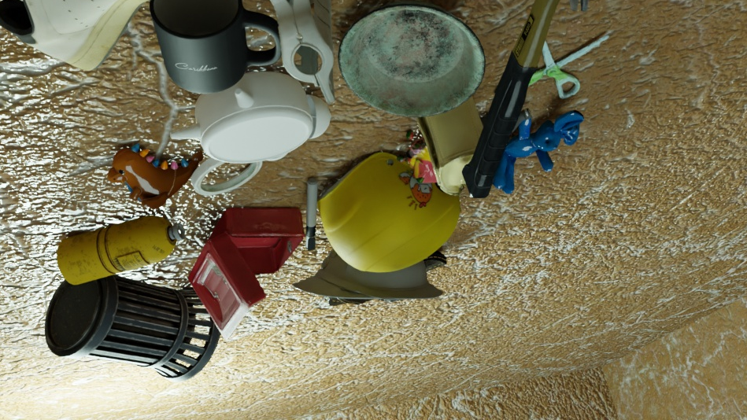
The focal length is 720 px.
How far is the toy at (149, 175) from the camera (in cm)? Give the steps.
Edges: (107, 172), (193, 172)
Actual size across the line of sight ≈ 10.7 cm
Apparent size = 193 − 107 = 86 px
Distance = focal length × actual size / apparent size = 720 × 10.7 / 86 = 89.6 cm
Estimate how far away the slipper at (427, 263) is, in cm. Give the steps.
Edges: (318, 273), (446, 263)
Actual size across the line of sight ≈ 26.1 cm
Apparent size = √((446 − 318)² + (273 − 263)²) = 128 px
Distance = focal length × actual size / apparent size = 720 × 26.1 / 128 = 146.8 cm
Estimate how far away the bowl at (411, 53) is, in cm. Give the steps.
Edges: (338, 60), (485, 60)
Actual size across the line of sight ≈ 16.0 cm
Apparent size = 485 − 338 = 147 px
Distance = focal length × actual size / apparent size = 720 × 16.0 / 147 = 78.4 cm
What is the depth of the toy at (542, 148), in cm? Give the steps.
Edges: (576, 110), (506, 193)
Actual size across the line of sight ≈ 16.2 cm
Apparent size = √((576 − 506)² + (193 − 110)²) = 109 px
Distance = focal length × actual size / apparent size = 720 × 16.2 / 109 = 107.0 cm
